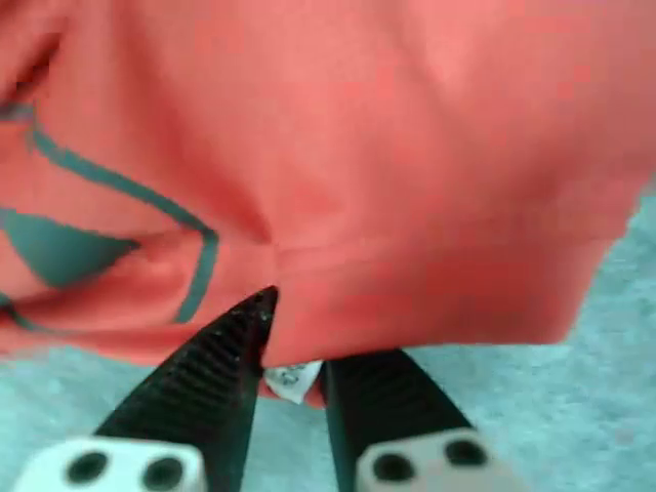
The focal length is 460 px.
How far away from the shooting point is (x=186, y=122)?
4.64 inches

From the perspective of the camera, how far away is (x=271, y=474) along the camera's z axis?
19.6 cm

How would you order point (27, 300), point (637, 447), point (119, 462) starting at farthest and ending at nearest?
point (637, 447), point (27, 300), point (119, 462)

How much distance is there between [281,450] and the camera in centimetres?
18.9

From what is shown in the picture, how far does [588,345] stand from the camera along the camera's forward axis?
15.4 centimetres

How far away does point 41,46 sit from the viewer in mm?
115

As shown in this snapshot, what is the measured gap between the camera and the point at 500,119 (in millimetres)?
109

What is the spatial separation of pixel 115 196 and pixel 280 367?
0.066m

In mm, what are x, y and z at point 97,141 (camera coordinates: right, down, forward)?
(-59, -26, 124)

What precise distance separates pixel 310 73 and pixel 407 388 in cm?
7.3

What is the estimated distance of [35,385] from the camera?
0.178 m

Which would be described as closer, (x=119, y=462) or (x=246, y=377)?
(x=119, y=462)

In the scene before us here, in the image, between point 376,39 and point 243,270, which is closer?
point 376,39

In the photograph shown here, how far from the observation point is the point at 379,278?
0.425 feet

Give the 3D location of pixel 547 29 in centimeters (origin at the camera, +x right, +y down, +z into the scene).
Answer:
(4.9, -4.6, 10.1)

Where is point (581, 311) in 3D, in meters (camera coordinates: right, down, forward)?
(0.082, 0.022, 0.147)

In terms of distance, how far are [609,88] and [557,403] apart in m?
0.115

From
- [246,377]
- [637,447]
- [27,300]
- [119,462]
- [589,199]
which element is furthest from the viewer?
[637,447]

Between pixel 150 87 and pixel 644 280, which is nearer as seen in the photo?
pixel 150 87

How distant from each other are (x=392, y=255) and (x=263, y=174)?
0.041 metres

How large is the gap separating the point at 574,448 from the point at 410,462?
0.143 metres

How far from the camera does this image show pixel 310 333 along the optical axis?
0.122m

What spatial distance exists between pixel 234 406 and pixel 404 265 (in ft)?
0.199
